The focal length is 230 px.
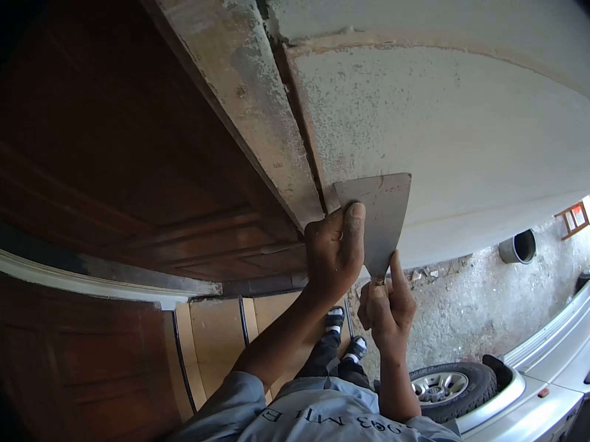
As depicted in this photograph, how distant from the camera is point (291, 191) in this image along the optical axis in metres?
0.213

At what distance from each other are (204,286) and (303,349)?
73.7 cm

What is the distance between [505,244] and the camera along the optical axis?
125.6cm

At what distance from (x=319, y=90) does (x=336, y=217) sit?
0.129 meters

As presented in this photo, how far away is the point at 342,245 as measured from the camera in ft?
0.682

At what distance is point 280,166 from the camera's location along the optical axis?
0.172m

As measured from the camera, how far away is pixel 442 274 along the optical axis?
1420mm

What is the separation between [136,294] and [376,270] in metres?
1.045

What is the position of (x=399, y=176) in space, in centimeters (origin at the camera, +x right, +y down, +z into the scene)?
(9.4, -4.1, 18.9)

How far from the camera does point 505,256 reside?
1.297 m

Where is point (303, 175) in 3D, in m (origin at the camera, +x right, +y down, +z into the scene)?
(0.007, -0.039, 0.190)

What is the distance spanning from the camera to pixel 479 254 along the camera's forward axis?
4.598 ft

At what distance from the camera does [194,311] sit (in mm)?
1268

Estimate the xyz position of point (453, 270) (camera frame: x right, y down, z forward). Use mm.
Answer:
(1215, 376, 1405)

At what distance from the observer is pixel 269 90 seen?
10.3cm

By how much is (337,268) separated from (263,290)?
1.395 metres
